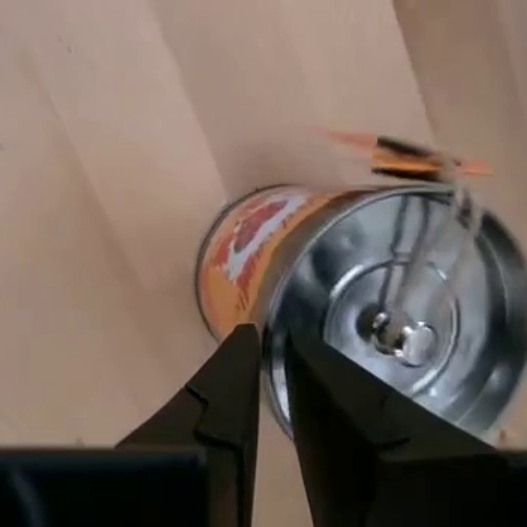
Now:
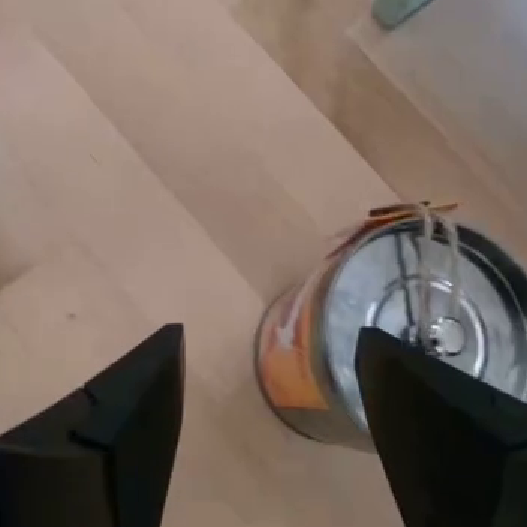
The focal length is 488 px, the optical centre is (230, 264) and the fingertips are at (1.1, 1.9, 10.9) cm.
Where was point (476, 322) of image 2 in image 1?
[454, 329]
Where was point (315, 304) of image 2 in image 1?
[275, 259]
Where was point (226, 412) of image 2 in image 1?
[151, 306]
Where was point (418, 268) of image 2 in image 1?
[416, 246]
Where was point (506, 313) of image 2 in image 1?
[488, 326]
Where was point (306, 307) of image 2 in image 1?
[265, 253]
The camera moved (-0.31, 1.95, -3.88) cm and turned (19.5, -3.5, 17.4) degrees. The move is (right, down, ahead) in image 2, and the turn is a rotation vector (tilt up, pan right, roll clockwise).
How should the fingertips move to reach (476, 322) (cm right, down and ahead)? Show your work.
In image 1: (454, 329)
Lens distortion: small
With the camera's turn undone = (454, 329) rotated by (-19.5, 3.5, -17.4) degrees = (550, 428)
Disparity in y = 428 - 322 = 106 px
Pixels from centre = 428 - 264 = 164 px
Depth = (focal length * move down - pixels from centre * move ahead) / disparity = (488 * 1.95 - 164 * (-3.88)) / 106 = (951.6 - (-636.32)) / 106 = 1587.92 / 106 = 15.0 cm
Right of the camera = (x - centre x) * depth / focal length = (476 - 230) * 15.0 / 488 = 7.6 cm
Down from the camera = (y - centre y) * depth / focal length = (322 - 264) * 15.0 / 488 = 1.8 cm
From the fingertips = (right, down, depth) - fingertips = (7.6, 1.8, 15.0) - (1.1, 1.9, 10.9) = (6.5, -0.1, 4.1) cm
If I closed now, would that point be between the fingertips? no
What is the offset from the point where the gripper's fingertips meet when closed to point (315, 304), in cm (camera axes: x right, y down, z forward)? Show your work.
In image 1: (275, 259)
Lens distortion: small
With the camera's turn undone = (275, 259) rotated by (-19.5, 3.5, -17.4) degrees = (331, 410)
Disparity in y = 410 - 304 = 106 px
Pixels from centre = 410 - 264 = 146 px
Depth = (focal length * move down - pixels from centre * move ahead) / disparity = (488 * 1.95 - 146 * (-3.88)) / 106 = (951.6 - (-566.48)) / 106 = 1518.08 / 106 = 14.3 cm
Right of the camera = (x - centre x) * depth / focal length = (315 - 230) * 14.3 / 488 = 2.5 cm
Down from the camera = (y - centre y) * depth / focal length = (304 - 264) * 14.3 / 488 = 1.2 cm
From the fingertips = (right, down, depth) - fingertips = (2.5, 1.2, 14.3) - (1.1, 1.9, 10.9) = (1.4, -0.7, 3.4) cm
If I closed now, would that point be between the fingertips? no
